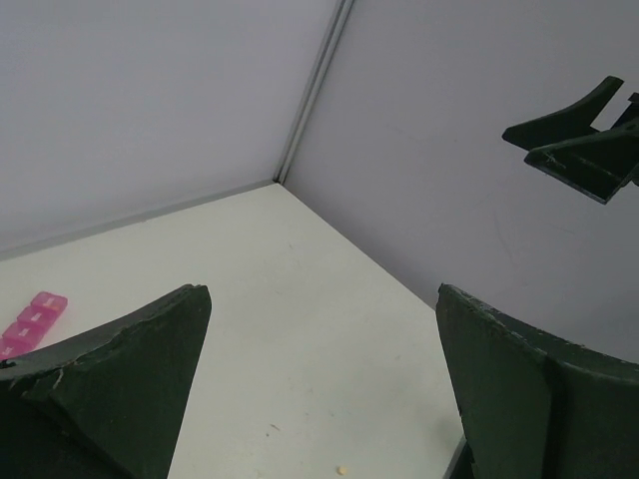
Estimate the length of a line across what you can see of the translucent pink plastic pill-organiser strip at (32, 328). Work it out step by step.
True size ≈ 4.3 cm
Endpoints: (18, 316), (42, 336)
Size in the image = √((42 - 18)² + (336 - 316)²) = 31 px
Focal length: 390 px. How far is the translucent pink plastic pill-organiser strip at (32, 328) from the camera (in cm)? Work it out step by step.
Depth = focal length · true size / size in the image = 390 · 4.3 / 31 = 54.1 cm
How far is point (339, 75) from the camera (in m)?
0.91
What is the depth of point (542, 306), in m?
0.81
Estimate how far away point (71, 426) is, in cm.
7.0
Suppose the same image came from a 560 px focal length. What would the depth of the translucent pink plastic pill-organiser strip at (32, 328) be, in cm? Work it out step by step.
Depth = focal length · true size / size in the image = 560 · 4.3 / 31 = 77.7 cm
